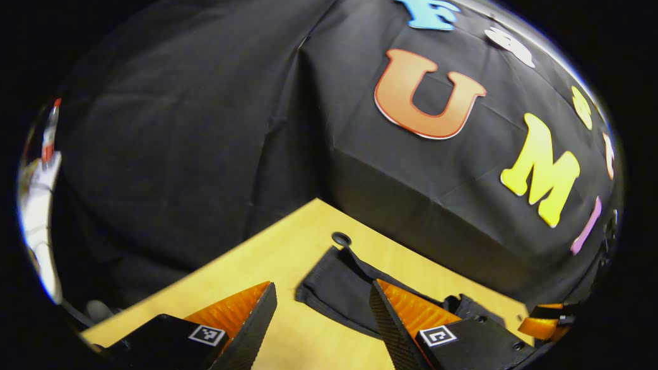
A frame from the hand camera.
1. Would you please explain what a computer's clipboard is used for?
It temporarily holds copied or cut content so that it can be pasted elsewhere.
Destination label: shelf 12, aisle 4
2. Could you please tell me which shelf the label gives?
The label gives shelf 12.
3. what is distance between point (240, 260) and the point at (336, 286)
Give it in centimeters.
17.2 cm
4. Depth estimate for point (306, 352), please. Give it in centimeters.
16.8 cm
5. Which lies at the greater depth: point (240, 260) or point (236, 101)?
point (236, 101)
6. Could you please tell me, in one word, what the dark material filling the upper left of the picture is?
Fabric
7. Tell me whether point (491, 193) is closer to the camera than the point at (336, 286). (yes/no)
no
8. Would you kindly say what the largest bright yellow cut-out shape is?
It is a letter M.
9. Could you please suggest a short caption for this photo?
A gripper with black and orange fingers reaches over a table beside colourful letters on a dark backdrop.
